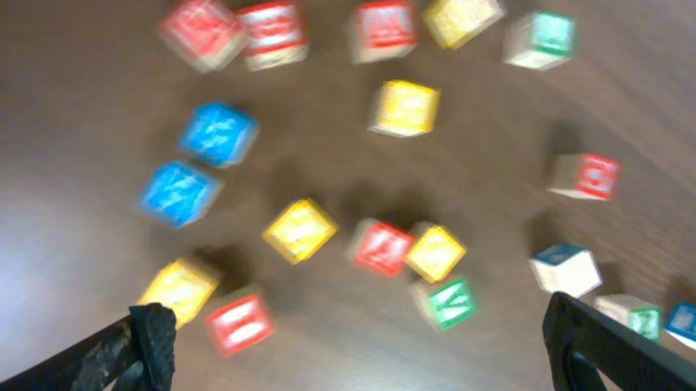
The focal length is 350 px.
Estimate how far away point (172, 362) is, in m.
0.09
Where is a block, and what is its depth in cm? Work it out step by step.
Location: (302, 228)
Opposite edges: (281, 213), (318, 249)
Span in the image = √((318 - 281)² + (249 - 213)²) = 52 px
Physical span ≈ 3.4 cm
Distance = focal length × physical span / span in the image = 350 × 3.4 / 52 = 22.9 cm
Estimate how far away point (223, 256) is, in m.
0.26
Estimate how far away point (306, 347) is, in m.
0.27
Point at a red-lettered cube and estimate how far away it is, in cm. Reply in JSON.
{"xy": [201, 27], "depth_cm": 21.9}
